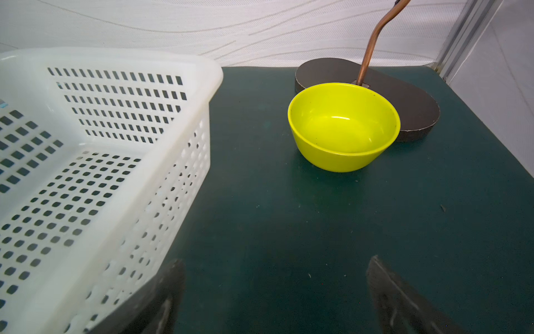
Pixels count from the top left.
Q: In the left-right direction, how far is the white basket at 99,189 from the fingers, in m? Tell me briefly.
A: Best guess: 0.200 m to the left.
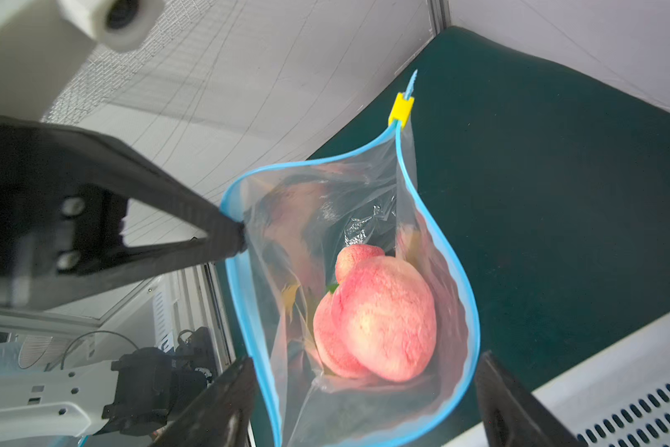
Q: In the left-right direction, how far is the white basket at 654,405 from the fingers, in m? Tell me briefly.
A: Best guess: 0.289 m to the right.
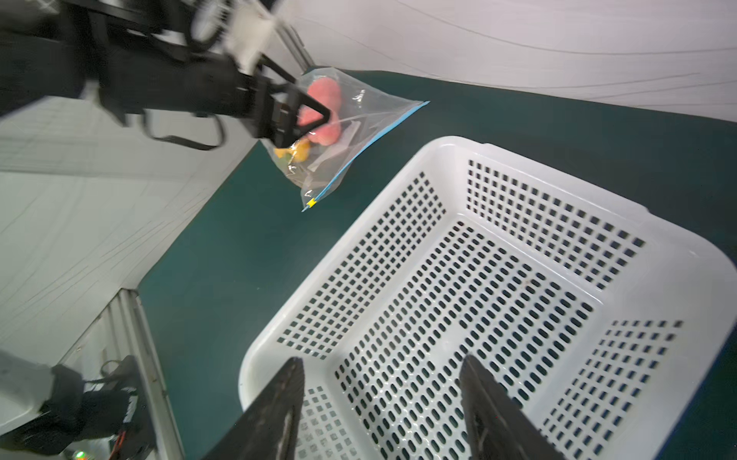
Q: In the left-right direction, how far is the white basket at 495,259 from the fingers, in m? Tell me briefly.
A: Best guess: 0.150 m to the right.
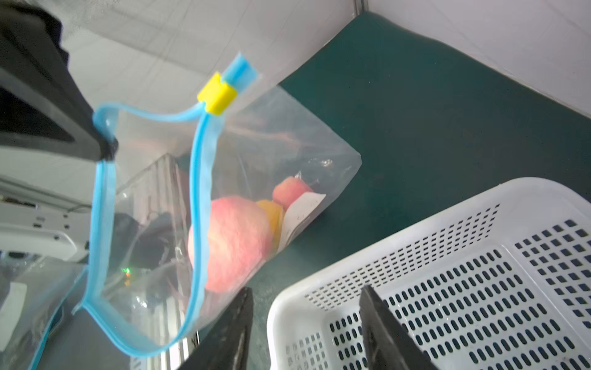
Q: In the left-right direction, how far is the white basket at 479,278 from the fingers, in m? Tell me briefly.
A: Best guess: 0.241 m to the right.
